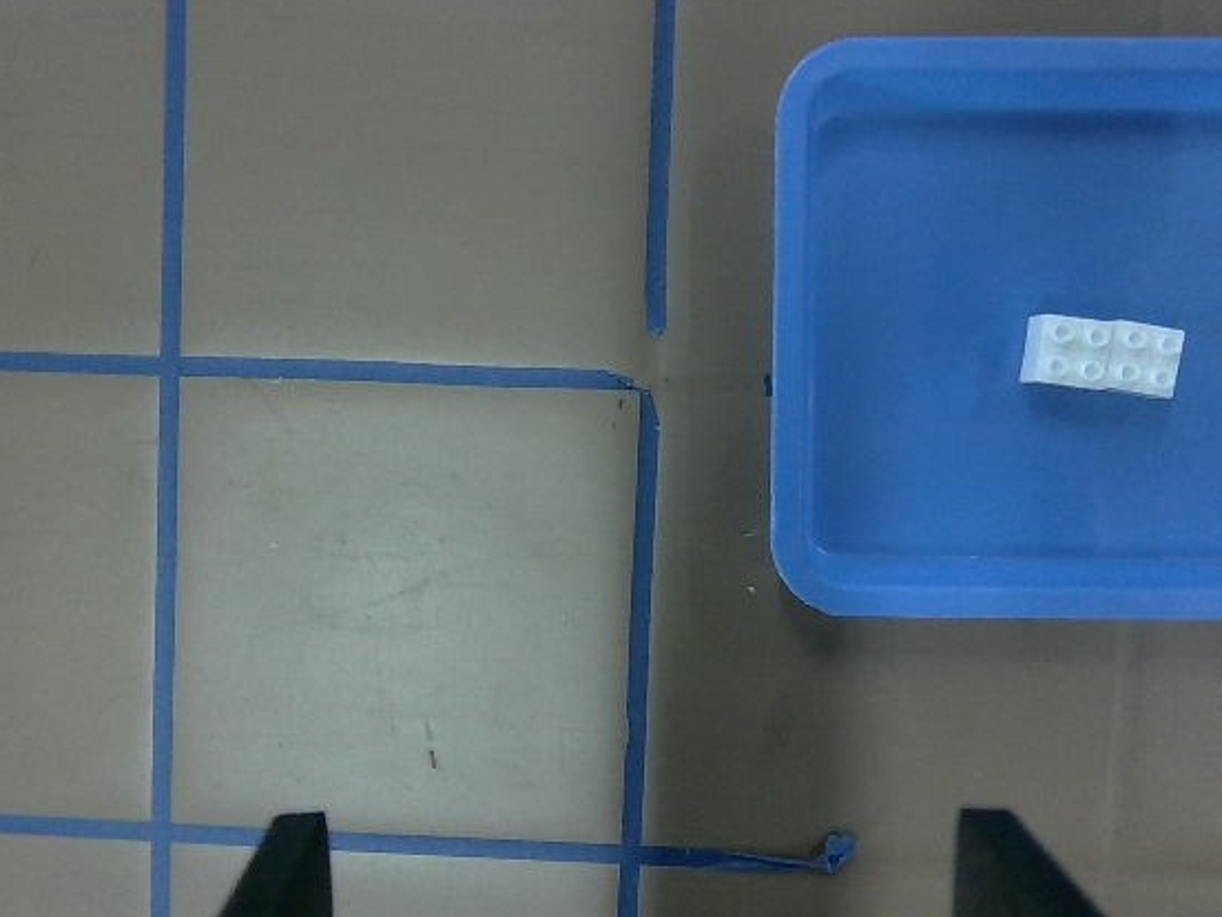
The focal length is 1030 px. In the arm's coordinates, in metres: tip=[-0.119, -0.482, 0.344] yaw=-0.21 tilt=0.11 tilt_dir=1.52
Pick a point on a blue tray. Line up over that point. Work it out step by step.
Blue tray: pixel (972, 184)
Where the gripper would land: (611, 561)
Offset right in the picture ≈ 0.179 m
Offset up in the picture ≈ 0.180 m
Picture right, in the arm's axes = (cos(yaw), sin(yaw)) = (cos(-0.21), sin(-0.21)) = (0.978, -0.208)
Picture up, in the arm's axes = (-sin(yaw), cos(yaw)) = (0.208, 0.978)
Move = offset right × picture right + offset up × picture up = 0.179 × (0.978, -0.208) + 0.180 × (0.208, 0.978) = (0.213, 0.139) m
Goal = tip + move = (-0.119, -0.482) + (0.213, 0.139) = (0.094, -0.343) m
Length of the move = √(0.213² + 0.139²) = 0.254 m
Already lined up (within 0.02 m)? 0.254 ≥ 0.02, so no
